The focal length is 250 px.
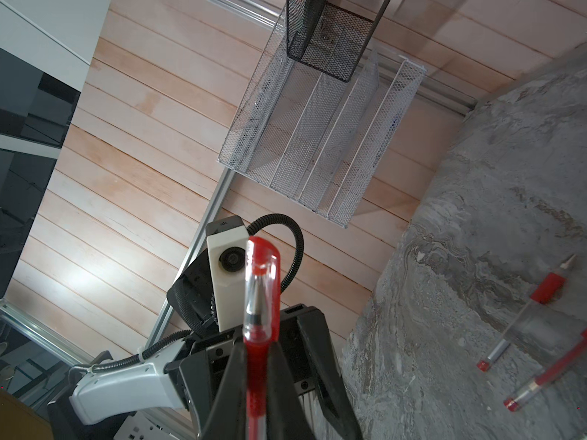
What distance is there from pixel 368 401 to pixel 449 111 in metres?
0.599

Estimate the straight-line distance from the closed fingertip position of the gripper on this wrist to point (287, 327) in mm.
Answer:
81

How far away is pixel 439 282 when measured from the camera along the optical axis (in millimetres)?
419

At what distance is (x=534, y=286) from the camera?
292 mm

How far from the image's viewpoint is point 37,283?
653 millimetres

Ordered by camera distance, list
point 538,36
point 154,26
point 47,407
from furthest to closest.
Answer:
1. point 154,26
2. point 538,36
3. point 47,407

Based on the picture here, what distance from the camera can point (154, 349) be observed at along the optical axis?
29.9 cm

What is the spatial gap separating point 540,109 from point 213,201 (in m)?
0.613

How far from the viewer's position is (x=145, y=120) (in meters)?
0.632

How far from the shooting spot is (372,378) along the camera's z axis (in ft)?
1.511

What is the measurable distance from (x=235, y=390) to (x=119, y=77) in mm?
844

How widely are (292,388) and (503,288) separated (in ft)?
1.125

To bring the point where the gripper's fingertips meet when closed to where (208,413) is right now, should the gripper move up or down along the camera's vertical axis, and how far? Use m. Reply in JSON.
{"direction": "down", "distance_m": 0.053}

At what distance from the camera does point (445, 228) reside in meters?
0.463

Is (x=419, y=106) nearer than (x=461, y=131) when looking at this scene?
No

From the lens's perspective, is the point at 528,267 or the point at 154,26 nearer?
the point at 528,267

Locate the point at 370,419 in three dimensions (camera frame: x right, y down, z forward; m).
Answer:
(0.119, 0.297, 0.418)

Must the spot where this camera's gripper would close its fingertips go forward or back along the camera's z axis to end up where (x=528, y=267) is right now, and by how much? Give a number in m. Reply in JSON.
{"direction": "forward", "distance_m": 0.211}

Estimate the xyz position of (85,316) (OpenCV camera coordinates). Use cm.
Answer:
(-63.2, 27.6, 66.1)

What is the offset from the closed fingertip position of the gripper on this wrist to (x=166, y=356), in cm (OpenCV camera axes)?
(-14.4, 10.7, 18.9)

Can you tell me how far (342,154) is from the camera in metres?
0.593

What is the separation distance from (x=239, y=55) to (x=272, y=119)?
20.1 centimetres

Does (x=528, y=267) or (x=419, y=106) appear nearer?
(x=528, y=267)

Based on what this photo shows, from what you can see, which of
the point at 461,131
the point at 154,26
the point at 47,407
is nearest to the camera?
the point at 47,407

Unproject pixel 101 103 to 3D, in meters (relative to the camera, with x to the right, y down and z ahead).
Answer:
(-0.554, -0.312, 0.627)

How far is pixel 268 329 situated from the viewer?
8.0 cm

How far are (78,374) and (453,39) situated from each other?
0.840 meters
